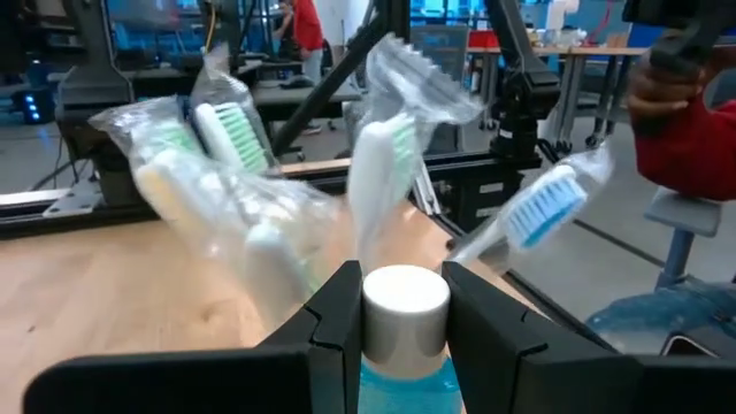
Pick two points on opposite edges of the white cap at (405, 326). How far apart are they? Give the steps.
Actual size ≈ 2.7 cm
Endpoints: (405, 266), (405, 377)
Size in the image = 377 - 266 = 111 px
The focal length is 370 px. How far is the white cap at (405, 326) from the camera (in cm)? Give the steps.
Depth = focal length · actual size / size in the image = 370 · 2.7 / 111 = 9.0 cm
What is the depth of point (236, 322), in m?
0.30
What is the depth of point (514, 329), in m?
0.07
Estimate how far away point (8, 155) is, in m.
3.73
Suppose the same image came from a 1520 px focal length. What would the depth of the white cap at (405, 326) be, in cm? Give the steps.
Depth = focal length · actual size / size in the image = 1520 · 2.7 / 111 = 37.0 cm
